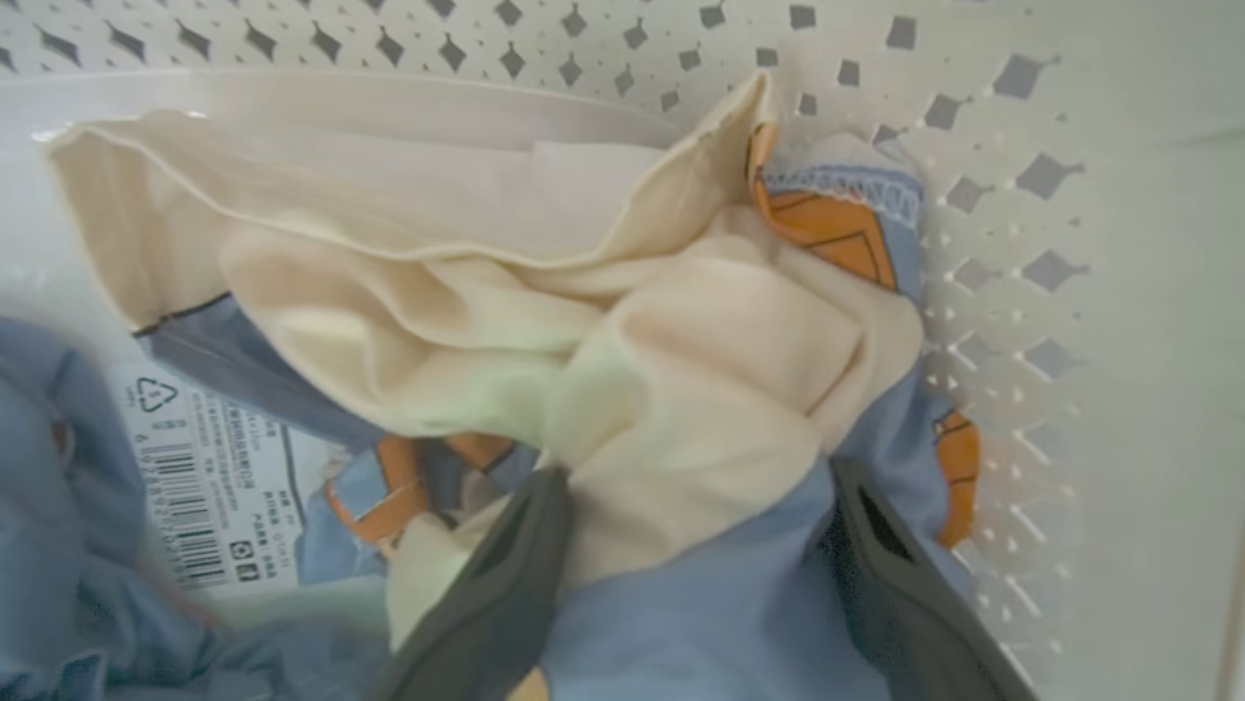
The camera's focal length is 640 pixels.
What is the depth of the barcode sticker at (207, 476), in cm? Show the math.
Physical span ~ 3.8 cm
Opposite edges: (169, 560), (240, 408)
Apparent span = sqrt((240 - 169)**2 + (560 - 408)**2) = 168 px
Depth = focal length * physical span / apparent span = 640 * 3.8 / 168 = 14.5 cm
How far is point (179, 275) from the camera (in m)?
0.134
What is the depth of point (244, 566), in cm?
14.6
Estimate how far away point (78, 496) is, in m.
0.127
